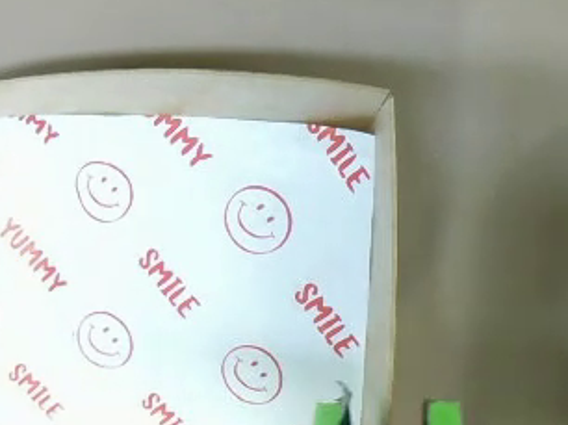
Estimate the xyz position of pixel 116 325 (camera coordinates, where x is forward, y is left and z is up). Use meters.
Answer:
(0.185, 0.048, -0.031)

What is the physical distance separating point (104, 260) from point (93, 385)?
0.039m

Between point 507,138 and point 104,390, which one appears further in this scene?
point 104,390

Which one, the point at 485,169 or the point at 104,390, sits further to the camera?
the point at 104,390

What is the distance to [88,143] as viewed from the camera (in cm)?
17.5

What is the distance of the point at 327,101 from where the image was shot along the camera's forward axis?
0.153 m

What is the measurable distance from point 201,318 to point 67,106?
66mm

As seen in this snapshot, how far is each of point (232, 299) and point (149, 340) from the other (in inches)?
1.14

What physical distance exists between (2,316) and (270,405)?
0.086 m

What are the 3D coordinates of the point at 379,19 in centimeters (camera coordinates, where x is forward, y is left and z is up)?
(15.3, -2.2, 4.6)

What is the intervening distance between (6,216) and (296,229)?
8.7 centimetres

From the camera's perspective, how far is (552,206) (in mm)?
151

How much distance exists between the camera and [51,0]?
17.4 cm

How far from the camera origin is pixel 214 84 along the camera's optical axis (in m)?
0.157

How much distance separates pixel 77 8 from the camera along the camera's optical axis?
0.173 metres

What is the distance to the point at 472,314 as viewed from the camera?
0.529ft

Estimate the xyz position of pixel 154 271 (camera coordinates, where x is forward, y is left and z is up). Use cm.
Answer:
(17.8, 3.5, -1.5)

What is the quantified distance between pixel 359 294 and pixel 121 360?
73 mm

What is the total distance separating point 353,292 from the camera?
164 millimetres

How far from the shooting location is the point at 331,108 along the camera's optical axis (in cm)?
15.5

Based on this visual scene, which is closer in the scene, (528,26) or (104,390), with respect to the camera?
(528,26)
